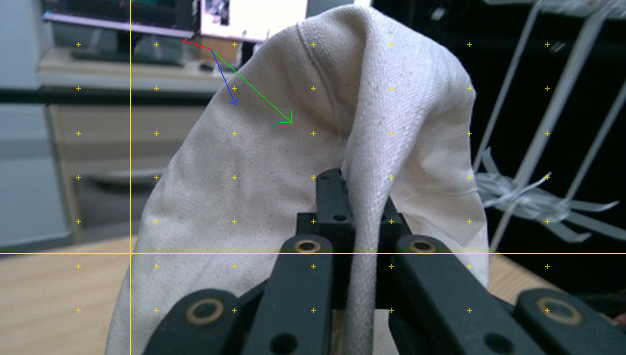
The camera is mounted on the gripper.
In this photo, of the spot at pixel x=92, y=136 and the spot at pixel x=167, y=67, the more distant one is the spot at pixel x=167, y=67.
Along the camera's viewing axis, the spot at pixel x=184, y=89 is 129 cm out.
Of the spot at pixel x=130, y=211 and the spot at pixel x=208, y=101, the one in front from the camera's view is the spot at pixel x=208, y=101.
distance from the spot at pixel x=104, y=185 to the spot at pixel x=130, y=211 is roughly 19 cm
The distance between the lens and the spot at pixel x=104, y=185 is 166 cm.
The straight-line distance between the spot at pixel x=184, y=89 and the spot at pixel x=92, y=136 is 37 cm.
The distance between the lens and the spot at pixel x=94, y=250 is 47 cm.
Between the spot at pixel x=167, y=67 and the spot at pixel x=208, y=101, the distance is 45 cm.
